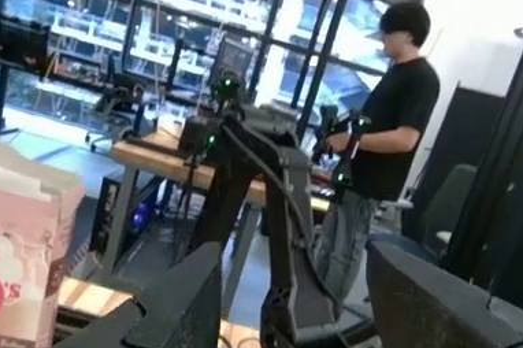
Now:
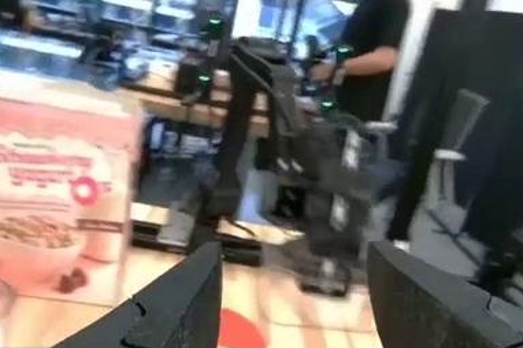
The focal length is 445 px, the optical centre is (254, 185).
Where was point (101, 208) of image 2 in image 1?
[5, 319]
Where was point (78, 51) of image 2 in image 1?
[97, 100]
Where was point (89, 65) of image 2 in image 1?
[107, 114]
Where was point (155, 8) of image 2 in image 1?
[176, 65]
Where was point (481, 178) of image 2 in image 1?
[503, 262]
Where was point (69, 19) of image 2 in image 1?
[91, 69]
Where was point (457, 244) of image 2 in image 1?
hidden
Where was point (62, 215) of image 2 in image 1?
out of view
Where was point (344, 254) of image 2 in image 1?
out of view
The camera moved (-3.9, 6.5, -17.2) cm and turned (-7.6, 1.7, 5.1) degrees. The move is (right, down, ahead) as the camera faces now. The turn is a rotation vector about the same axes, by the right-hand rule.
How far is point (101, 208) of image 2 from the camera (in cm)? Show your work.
In image 1: (5, 319)
Lens distortion: small
Corrected for the turn = (5, 319) rotated by (7.6, -1.7, -5.1) degrees = (6, 280)
Parallax in x = 6 - 101 = -95 px
Pixels from centre = 6 - 254 = -248 px
Depth = (focal length * move right - pixels from centre * move ahead) / parallax = (445 * (-3.9) - (-248) * (-17.2)) / (-95) = (-1735.5 - 4265.6) / (-95) = -6001.1 / (-95) = 63.2 cm
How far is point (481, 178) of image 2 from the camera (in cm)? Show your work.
In image 1: (503, 262)
Lens distortion: small
Corrected for the turn = (503, 262) rotated by (7.6, -1.7, -5.1) degrees = (487, 180)
Parallax in x = 487 - 481 = 6 px, too small to triangulate
Depth: about 358.5 cm
